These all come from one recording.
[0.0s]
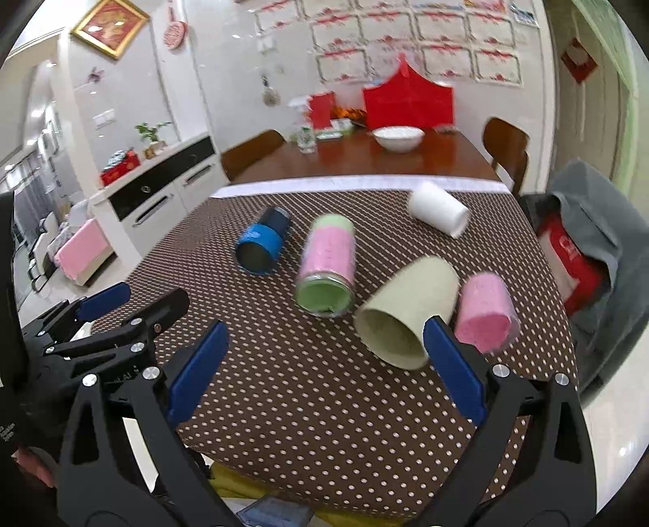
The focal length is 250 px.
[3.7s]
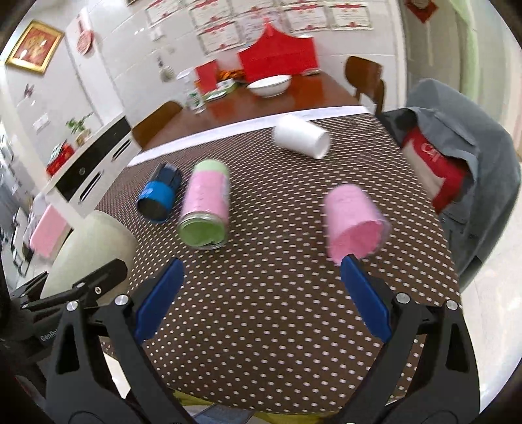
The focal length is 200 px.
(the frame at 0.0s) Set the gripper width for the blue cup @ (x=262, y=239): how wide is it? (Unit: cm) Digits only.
6.4
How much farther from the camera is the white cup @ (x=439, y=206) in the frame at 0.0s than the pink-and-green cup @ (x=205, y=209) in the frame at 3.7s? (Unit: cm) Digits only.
11.4
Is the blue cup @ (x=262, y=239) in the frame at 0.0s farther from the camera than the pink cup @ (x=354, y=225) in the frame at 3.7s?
Yep
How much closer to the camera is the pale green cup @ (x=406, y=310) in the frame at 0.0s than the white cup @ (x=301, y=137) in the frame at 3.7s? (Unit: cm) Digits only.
13.7
